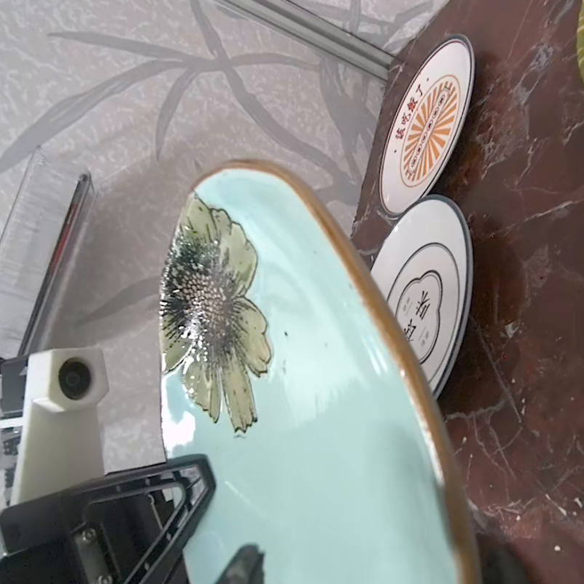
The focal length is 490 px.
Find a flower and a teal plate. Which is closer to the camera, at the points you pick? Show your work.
Flower: at (211, 321), depth ≈ 20.4 cm
Teal plate: at (294, 387), depth ≈ 15.5 cm
Depths: 15.5 < 20.4
Closer to the camera: teal plate
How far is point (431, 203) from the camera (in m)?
0.427
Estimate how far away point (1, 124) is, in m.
0.603
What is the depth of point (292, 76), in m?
0.741
